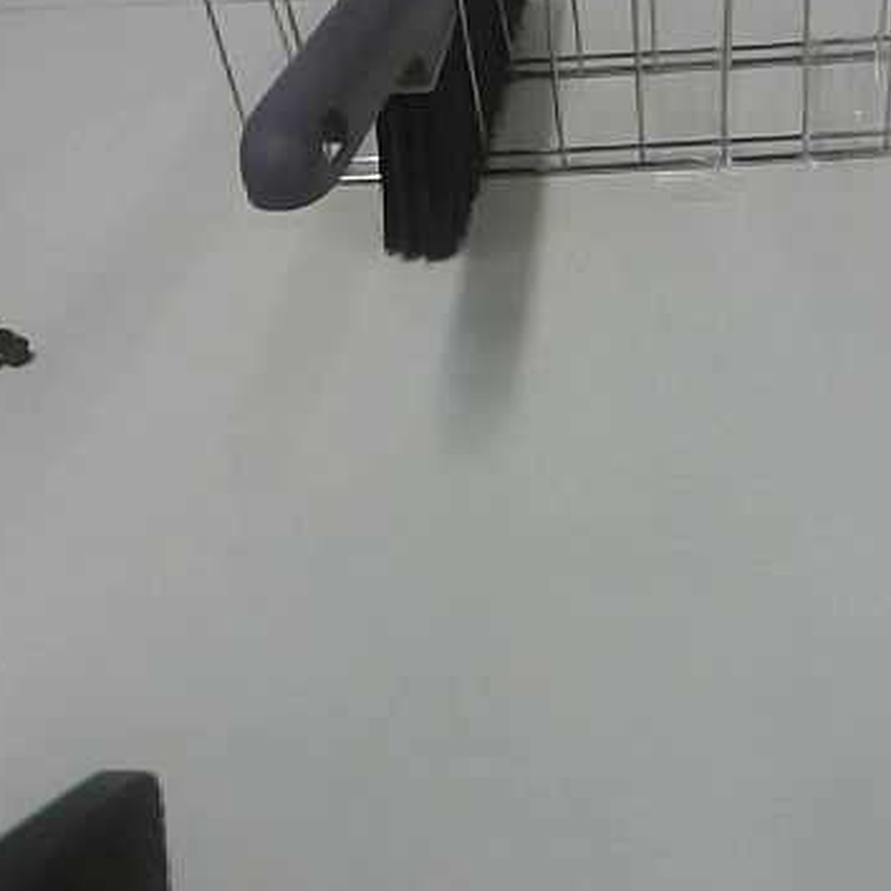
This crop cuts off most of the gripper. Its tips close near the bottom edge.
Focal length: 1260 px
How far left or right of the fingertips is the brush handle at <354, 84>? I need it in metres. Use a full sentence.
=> To be in line with the brush handle at <354, 84>, the fingertips should slide 0.071 m to the left.
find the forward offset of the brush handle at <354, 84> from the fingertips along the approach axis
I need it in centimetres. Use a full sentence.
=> Moving straight along its axis, the tool tip reaches the level of the brush handle at <354, 84> after 34.2 cm.
